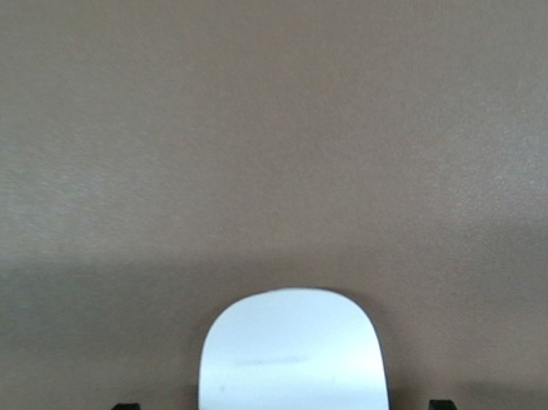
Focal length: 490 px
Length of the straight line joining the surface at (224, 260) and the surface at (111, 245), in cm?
I get 3.8 cm.

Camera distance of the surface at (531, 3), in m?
Close to 0.149 m.

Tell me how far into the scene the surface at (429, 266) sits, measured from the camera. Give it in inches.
About 5.9 in.

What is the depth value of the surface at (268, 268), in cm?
It's about 15.7 cm away.

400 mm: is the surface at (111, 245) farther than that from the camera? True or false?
false

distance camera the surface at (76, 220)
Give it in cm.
16.5 cm.

